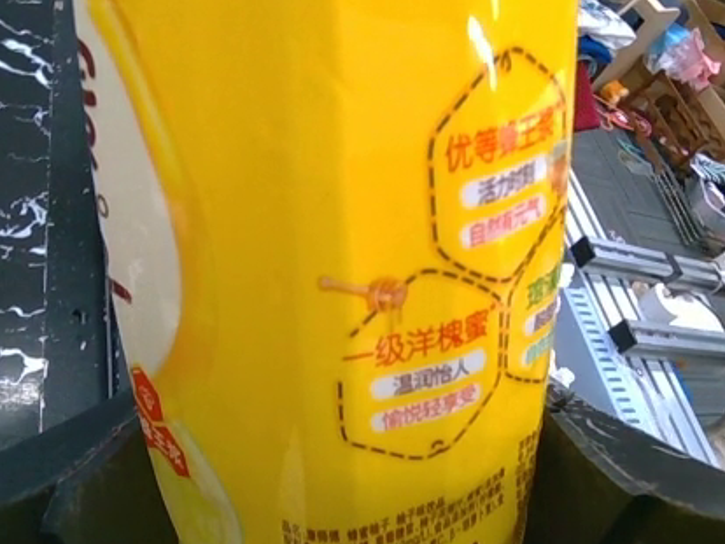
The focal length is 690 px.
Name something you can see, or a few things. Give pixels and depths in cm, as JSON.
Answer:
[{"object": "yellow bottle", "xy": [323, 256], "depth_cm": 6.4}]

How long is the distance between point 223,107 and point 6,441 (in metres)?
0.38

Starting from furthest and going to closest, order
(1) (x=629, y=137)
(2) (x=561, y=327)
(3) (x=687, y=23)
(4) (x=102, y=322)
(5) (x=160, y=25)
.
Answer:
1. (3) (x=687, y=23)
2. (1) (x=629, y=137)
3. (2) (x=561, y=327)
4. (4) (x=102, y=322)
5. (5) (x=160, y=25)

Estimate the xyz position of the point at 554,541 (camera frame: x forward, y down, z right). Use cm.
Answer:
(9.5, 3.8, 2.7)

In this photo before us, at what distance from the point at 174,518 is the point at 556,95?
72 mm

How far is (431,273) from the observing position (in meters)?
0.07

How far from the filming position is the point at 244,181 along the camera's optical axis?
0.06 m

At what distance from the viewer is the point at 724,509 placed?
6.8 centimetres

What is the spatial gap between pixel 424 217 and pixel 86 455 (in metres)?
0.05

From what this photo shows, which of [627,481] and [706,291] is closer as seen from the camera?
[627,481]

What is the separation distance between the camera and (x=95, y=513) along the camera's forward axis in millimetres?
79

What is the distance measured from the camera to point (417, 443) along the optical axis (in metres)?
0.08

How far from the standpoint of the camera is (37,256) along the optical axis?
44.7 centimetres

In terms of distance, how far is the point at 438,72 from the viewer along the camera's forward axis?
0.199ft

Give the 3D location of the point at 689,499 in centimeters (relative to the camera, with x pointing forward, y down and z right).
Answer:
(7.1, 2.4, 3.4)

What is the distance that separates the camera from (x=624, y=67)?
3.29 meters

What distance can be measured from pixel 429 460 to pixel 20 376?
1.253ft

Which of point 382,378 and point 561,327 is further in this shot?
point 561,327
